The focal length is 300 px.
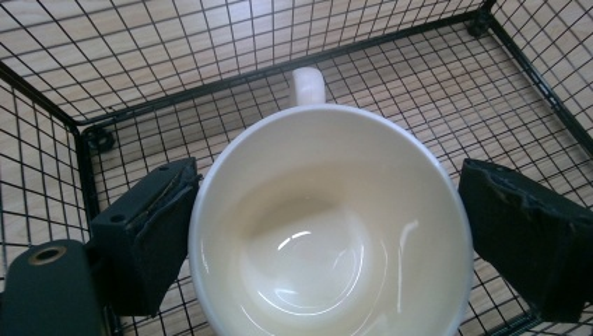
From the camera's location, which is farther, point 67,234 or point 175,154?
point 175,154

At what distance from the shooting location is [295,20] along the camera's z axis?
0.793ft

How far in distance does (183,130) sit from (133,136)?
0.108ft

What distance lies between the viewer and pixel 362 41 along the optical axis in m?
0.23

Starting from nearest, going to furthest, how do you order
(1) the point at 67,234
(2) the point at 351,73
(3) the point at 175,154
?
(1) the point at 67,234 < (3) the point at 175,154 < (2) the point at 351,73

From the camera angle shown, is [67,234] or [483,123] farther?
[483,123]

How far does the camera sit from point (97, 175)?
19.0 cm

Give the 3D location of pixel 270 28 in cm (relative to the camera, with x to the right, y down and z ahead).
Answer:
(-2.1, -11.0, 23.8)

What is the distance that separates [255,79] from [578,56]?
0.26m

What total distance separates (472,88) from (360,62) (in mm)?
87

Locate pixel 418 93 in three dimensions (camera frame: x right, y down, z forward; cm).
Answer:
(9.0, -5.6, 22.4)

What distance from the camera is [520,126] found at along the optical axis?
217 mm

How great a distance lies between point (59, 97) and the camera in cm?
20.7

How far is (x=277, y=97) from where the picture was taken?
216mm

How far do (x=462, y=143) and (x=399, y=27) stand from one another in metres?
0.11

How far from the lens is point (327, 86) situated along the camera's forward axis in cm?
22.2

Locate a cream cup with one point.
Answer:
(329,231)

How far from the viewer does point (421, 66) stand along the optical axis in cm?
23.3
